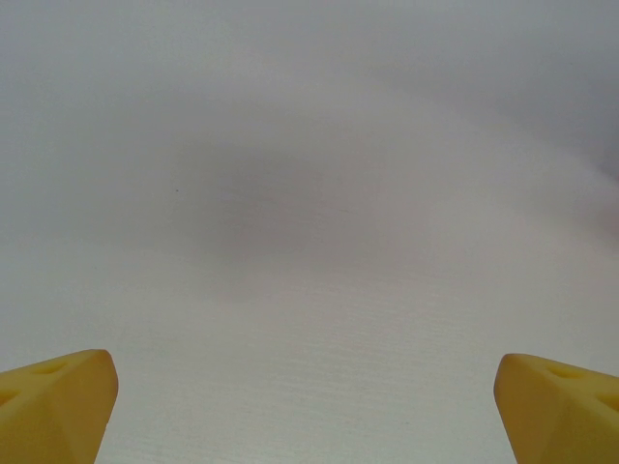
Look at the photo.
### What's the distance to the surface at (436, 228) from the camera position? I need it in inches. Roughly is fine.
roughly 9 inches

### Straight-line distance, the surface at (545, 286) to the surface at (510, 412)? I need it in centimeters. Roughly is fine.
roughly 19 centimeters

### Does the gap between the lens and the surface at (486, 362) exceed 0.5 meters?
no

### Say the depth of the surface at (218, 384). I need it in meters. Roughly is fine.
roughly 0.20 meters

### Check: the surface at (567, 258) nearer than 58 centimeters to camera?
yes

